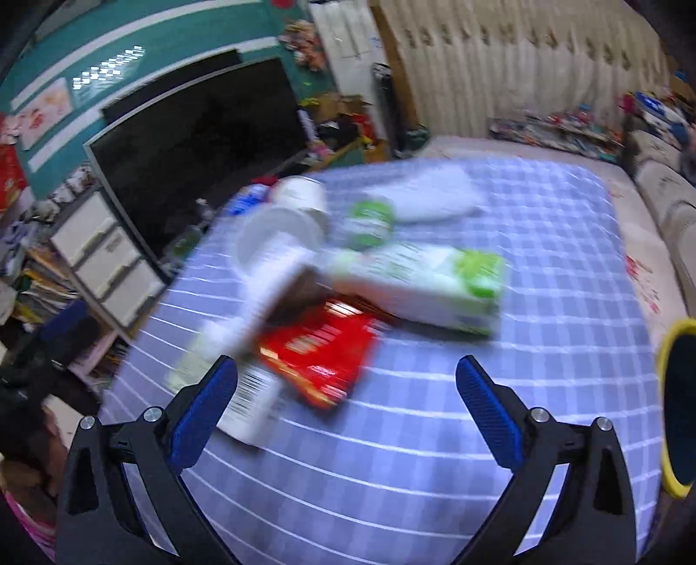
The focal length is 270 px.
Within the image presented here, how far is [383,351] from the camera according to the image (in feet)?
0.665

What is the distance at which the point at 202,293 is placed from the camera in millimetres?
334

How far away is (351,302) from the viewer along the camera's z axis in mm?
230

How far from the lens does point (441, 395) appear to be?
164mm

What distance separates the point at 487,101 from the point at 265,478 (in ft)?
9.472

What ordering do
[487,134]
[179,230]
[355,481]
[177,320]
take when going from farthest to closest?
[487,134], [179,230], [177,320], [355,481]

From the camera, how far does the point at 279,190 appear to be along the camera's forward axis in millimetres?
344

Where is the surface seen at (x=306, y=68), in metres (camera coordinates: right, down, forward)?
(-0.353, -1.903, 1.761)

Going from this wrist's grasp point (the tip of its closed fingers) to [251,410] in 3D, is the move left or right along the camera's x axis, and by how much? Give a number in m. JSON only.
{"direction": "left", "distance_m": 0.067}

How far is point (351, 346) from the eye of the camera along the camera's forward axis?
0.195 meters

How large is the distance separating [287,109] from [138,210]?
4.041 ft

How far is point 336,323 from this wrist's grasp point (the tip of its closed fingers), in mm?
83

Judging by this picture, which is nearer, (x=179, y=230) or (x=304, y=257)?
(x=304, y=257)

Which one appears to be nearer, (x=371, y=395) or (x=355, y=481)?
(x=355, y=481)

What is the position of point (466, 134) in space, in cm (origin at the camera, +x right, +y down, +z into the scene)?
(120.1, -151.6, 218.2)

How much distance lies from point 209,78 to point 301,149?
90.3 cm

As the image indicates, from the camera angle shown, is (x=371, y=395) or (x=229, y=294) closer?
(x=371, y=395)

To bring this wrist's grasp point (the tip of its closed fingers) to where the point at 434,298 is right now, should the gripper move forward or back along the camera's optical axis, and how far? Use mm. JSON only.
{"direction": "forward", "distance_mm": 44}

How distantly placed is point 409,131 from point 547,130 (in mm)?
1316

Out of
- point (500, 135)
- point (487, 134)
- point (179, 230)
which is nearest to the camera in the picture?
point (179, 230)

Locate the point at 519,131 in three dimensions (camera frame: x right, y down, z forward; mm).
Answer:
(1488, -1325, 1665)

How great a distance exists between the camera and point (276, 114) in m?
1.569

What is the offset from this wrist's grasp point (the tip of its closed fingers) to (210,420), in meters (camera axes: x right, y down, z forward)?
(-0.050, 0.012, -0.051)

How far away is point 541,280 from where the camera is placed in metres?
0.196

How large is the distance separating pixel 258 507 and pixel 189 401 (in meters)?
0.137

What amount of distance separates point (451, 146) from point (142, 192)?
224.4 cm

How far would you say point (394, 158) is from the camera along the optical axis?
2.239m
